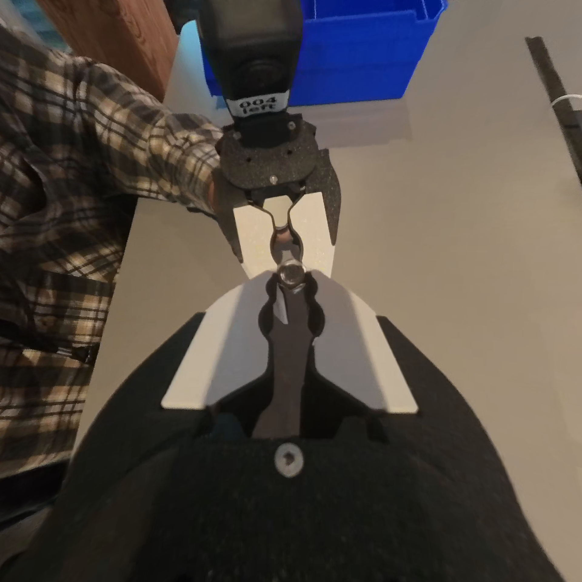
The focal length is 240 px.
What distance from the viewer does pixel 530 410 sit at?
0.774 ft

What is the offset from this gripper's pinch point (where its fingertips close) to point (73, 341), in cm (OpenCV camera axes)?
(-25.8, 7.0, 14.6)

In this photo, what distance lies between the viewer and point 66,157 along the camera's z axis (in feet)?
1.00

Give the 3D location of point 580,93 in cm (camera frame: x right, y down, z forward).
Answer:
(41.1, -28.0, 34.7)

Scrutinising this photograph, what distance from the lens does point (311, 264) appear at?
178 millimetres

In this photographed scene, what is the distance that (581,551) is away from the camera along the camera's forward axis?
202 mm

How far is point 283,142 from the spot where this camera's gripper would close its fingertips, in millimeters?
106

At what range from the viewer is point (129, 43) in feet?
1.67

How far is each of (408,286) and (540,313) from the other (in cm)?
13.8

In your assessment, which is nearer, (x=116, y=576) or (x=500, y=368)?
(x=116, y=576)

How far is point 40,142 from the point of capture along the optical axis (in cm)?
28.1

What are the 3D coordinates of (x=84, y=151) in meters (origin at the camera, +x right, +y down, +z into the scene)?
(-0.265, -0.179, 0.314)

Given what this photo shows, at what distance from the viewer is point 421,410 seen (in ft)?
0.20

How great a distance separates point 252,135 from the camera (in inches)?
7.04

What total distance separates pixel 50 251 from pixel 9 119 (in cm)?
13.5

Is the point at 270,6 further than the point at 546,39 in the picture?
No

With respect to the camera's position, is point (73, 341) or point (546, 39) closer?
point (73, 341)

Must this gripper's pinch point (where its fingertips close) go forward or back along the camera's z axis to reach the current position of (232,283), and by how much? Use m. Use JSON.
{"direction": "forward", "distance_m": 0.157}

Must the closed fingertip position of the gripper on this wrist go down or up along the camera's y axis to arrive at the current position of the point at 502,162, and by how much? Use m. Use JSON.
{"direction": "up", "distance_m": 0.161}

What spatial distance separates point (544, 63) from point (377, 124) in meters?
0.28

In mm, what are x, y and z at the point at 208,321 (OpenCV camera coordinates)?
(-30, 11, 90)

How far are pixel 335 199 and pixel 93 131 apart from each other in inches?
13.15

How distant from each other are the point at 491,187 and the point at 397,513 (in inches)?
15.75

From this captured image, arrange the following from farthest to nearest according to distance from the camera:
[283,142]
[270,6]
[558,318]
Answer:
[558,318]
[283,142]
[270,6]

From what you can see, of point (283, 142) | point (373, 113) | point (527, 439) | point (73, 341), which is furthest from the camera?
point (373, 113)

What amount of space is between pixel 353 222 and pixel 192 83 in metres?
0.38

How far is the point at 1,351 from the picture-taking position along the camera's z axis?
0.24 metres
